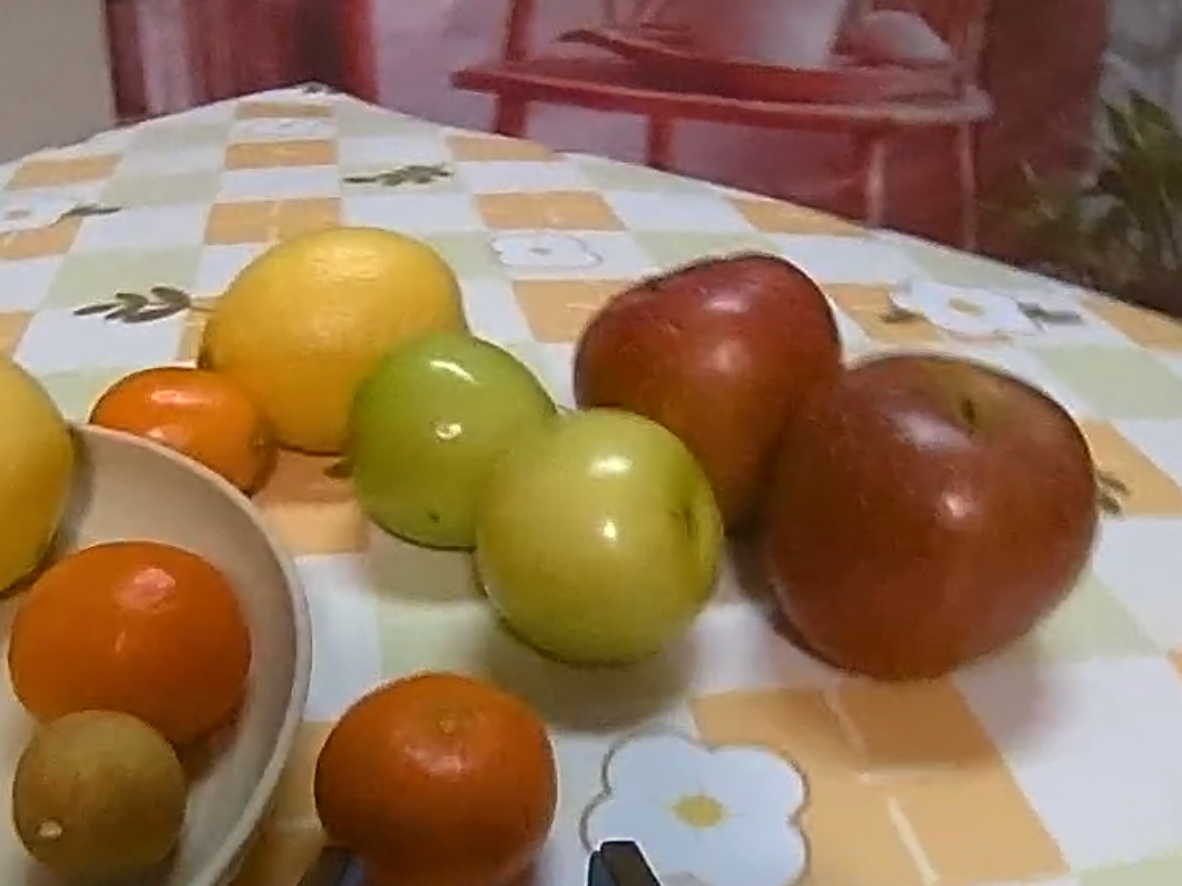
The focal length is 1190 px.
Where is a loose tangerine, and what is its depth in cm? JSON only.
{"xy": [438, 786], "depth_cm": 14.9}
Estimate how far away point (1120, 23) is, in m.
0.858
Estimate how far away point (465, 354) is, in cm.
24.9
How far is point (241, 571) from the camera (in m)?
0.221
